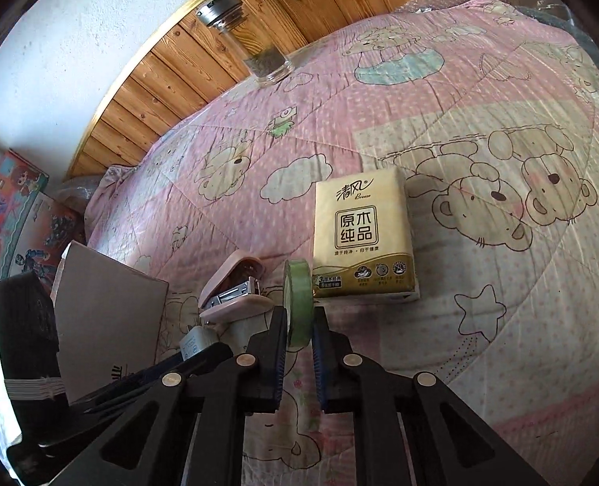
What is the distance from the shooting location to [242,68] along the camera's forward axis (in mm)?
413

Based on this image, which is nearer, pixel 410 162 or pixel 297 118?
pixel 410 162

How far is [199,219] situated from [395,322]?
8.98 inches

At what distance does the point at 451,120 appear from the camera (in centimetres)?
14.4

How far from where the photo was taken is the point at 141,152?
1.920 feet

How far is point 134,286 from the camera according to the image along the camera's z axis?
0.201m

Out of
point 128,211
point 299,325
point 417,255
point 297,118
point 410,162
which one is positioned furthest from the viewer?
point 128,211

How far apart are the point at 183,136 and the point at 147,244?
273mm

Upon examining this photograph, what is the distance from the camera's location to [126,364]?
6.76 inches

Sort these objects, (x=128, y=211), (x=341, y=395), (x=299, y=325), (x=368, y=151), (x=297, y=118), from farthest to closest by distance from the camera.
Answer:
(x=128, y=211), (x=297, y=118), (x=368, y=151), (x=299, y=325), (x=341, y=395)

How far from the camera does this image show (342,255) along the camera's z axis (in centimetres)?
12.0

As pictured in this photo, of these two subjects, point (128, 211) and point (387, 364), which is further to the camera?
point (128, 211)

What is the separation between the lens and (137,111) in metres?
0.460

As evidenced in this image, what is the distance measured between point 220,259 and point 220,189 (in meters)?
0.093

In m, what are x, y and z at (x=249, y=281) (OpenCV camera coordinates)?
(-0.032, 0.025, 0.154)

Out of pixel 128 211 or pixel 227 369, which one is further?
pixel 128 211

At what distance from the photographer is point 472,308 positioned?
3.81 inches

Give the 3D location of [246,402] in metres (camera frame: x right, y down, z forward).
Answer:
(-0.016, 0.048, 0.060)

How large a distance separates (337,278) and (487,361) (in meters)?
0.092

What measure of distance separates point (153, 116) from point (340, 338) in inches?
26.58

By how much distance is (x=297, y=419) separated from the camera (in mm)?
116

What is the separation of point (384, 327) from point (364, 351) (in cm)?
1.7

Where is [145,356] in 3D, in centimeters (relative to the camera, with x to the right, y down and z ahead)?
(-16.0, 11.8, 19.4)
